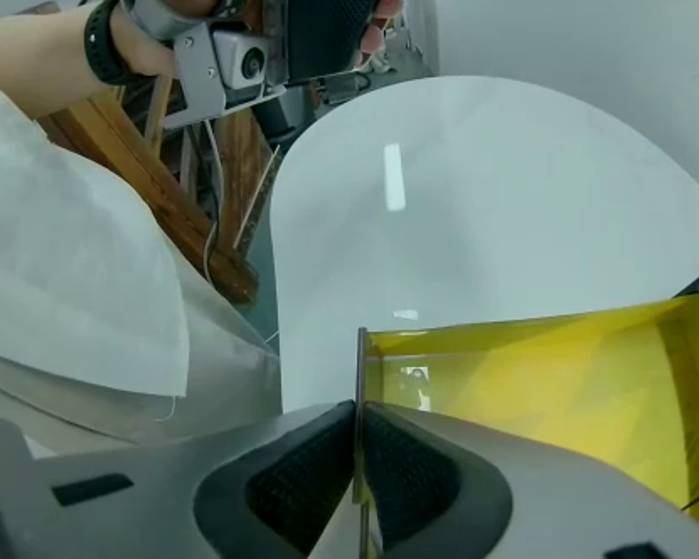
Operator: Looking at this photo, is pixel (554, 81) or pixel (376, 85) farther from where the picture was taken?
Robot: pixel (376, 85)
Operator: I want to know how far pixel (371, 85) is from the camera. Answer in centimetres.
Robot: 215.0 centimetres
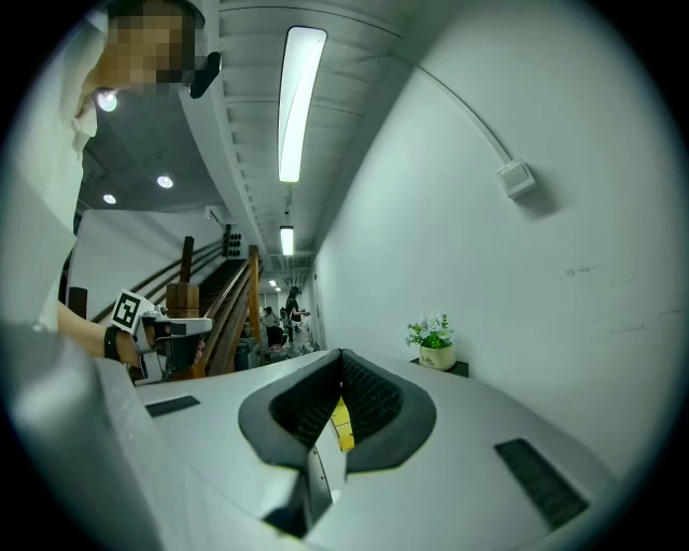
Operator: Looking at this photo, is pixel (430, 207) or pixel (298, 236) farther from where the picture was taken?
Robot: pixel (298, 236)
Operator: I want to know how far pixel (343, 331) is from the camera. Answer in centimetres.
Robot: 186.1 centimetres
